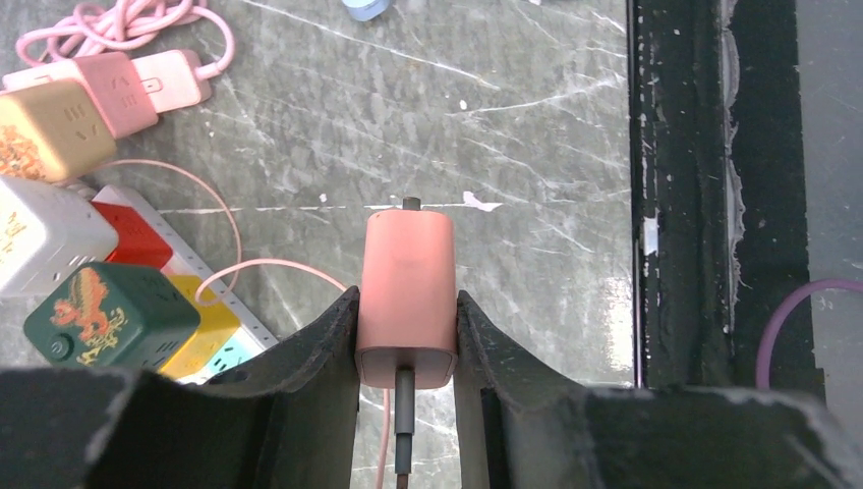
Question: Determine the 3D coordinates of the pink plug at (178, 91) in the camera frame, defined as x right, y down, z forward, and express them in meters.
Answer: [-0.214, -0.132, 0.370]

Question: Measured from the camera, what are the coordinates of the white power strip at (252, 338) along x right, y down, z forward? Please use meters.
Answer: [-0.143, 0.074, 0.352]

